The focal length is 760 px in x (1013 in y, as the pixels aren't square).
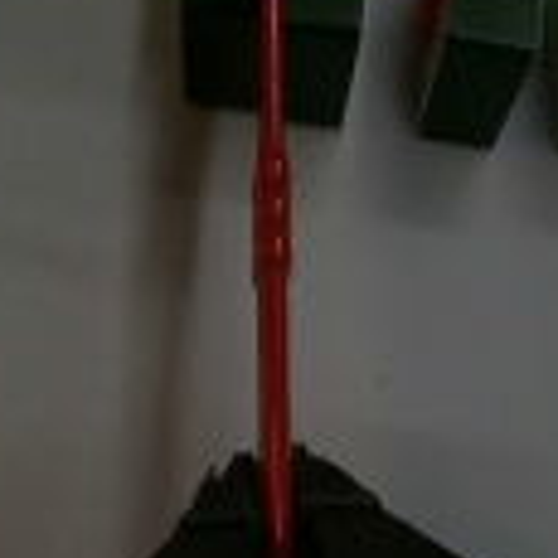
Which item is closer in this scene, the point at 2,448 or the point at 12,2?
the point at 2,448

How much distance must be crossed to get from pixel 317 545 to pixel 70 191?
0.127 meters

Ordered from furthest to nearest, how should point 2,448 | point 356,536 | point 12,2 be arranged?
point 12,2
point 2,448
point 356,536

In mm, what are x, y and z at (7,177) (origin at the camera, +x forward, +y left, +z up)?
(202, 73, 20)

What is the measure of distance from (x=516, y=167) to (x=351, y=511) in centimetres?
11.9

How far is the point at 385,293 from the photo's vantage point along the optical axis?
0.196 metres

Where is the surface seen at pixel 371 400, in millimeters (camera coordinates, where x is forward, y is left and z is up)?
(190, -23, -23)

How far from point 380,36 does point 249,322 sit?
68mm

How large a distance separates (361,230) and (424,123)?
2.5 cm

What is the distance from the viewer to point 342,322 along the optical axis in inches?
7.66

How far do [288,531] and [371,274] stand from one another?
9.3cm

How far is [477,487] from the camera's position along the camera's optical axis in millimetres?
186

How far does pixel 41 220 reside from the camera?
20.0cm

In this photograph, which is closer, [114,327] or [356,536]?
[356,536]

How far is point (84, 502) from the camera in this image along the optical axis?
184mm

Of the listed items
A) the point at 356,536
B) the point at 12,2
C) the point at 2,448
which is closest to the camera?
the point at 356,536

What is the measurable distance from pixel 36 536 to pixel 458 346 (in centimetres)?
11.2

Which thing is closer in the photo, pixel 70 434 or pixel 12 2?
pixel 70 434

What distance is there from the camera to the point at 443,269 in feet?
0.648

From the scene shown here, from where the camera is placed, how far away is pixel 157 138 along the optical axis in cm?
20.5

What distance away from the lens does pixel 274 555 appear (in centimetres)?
11.0

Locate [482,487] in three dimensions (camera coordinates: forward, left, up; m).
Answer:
(0.186, -0.050, -0.039)

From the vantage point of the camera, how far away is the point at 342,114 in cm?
19.8
